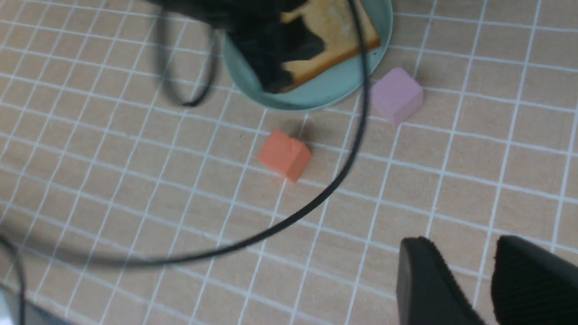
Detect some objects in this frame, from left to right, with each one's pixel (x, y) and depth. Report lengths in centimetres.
orange block: [285, 155], 39.2 cm
bread slice: [331, 20], 40.6 cm
teal plate: [336, 83], 43.4 cm
purple block: [397, 95], 37.5 cm

